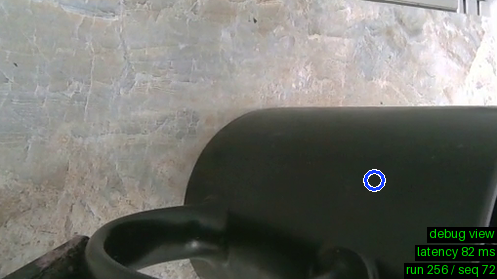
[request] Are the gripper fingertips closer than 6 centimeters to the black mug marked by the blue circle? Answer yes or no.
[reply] yes
